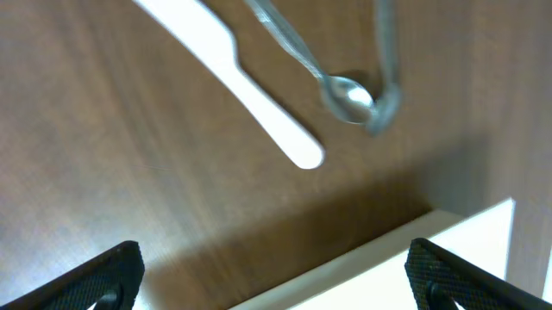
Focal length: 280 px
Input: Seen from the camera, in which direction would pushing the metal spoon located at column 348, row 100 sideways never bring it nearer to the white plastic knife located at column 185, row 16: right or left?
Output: Right
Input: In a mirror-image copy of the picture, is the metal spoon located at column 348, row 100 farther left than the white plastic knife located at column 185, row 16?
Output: Yes
